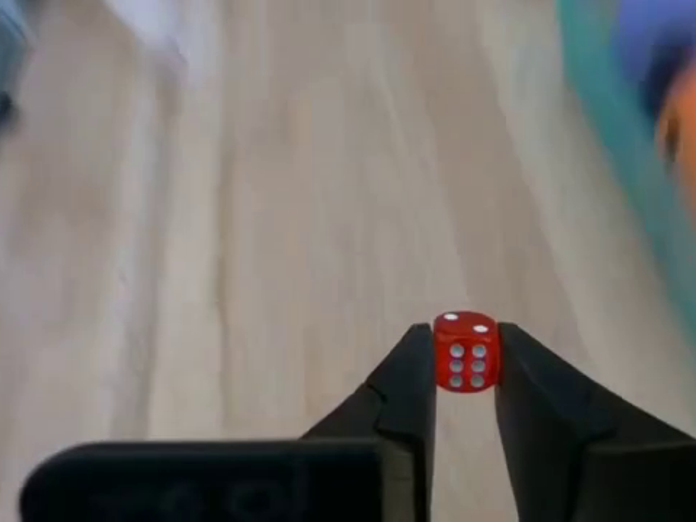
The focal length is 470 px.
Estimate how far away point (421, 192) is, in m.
0.264
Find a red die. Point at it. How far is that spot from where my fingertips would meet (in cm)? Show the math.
Where the fingertips would meet: pixel (461, 343), depth ≈ 10.9 cm
Red die: pixel (466, 338), depth ≈ 9.6 cm
Forward = object depth - fingertip depth = 9.6 - 10.9 = -1.3 cm
Right of the fingertips ≈ 0.0 cm
Down from the fingertips ≈ -0.3 cm
Straight-line distance = √(forward² + right² + down²) = √((-1.3)² + 0.0² + (-0.3)²) = 1.3 cm
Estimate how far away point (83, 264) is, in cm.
30.4
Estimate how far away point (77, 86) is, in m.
0.382
